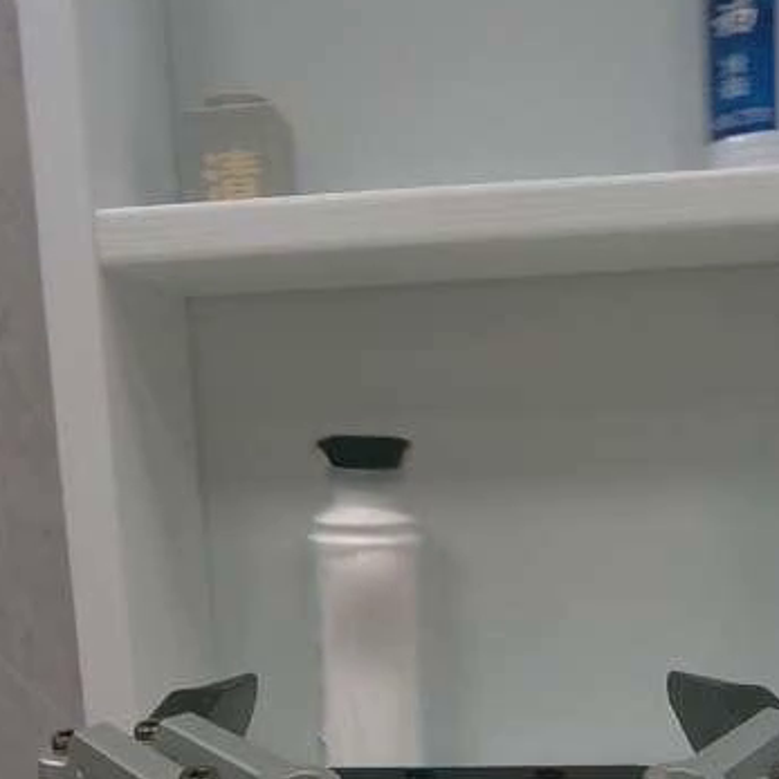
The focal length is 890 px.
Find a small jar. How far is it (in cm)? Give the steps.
Position in the image: (239, 144)
Opposite edges: (180, 147), (292, 147)
Span in the image = 292 - 180 = 112 px
Physical span ≈ 4.0 cm
Distance = focal length · physical span / span in the image = 890 · 4.0 / 112 = 31.8 cm
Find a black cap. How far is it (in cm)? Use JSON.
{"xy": [364, 452], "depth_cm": 30.5}
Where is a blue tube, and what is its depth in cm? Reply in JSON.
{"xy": [746, 52], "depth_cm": 32.3}
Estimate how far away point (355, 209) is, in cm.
27.8
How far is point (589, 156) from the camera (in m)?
0.35
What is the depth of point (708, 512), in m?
0.37
